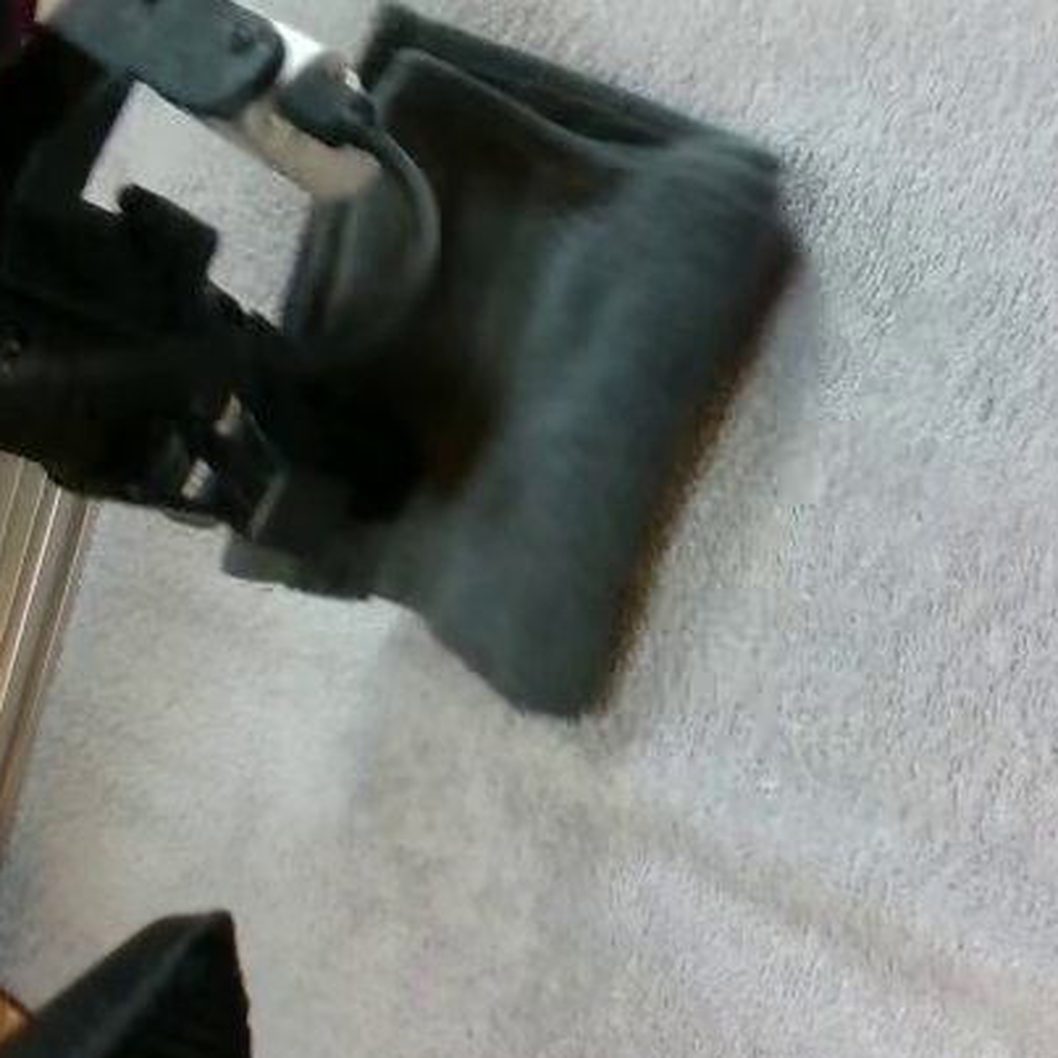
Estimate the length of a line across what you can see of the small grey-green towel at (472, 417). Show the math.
Physical size ≈ 15.8 cm
Edge pixels: (399, 601), (604, 86)
Apparent size = √((604 - 399)² + (601 - 86)²) = 554 px
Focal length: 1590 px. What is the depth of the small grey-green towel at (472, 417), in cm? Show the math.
Depth = focal length × physical size / apparent size = 1590 × 15.8 / 554 = 45.3 cm
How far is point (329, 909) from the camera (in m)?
0.48
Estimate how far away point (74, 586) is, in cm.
59.9
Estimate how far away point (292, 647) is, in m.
0.51
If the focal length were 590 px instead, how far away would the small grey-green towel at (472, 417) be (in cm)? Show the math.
Depth = focal length × physical size / apparent size = 590 × 15.8 / 554 = 16.8 cm
